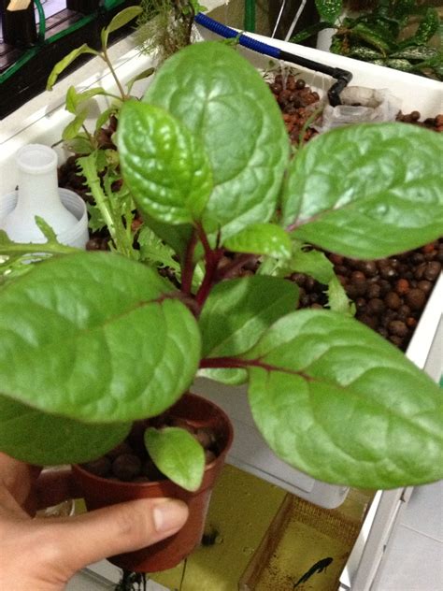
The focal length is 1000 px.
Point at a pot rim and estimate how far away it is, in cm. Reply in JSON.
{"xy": [166, 480], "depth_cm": 49.8}
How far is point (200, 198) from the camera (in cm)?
44.0
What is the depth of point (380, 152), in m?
0.46
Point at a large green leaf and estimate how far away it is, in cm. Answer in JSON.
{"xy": [228, 130], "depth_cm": 45.5}
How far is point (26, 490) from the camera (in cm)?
59.4
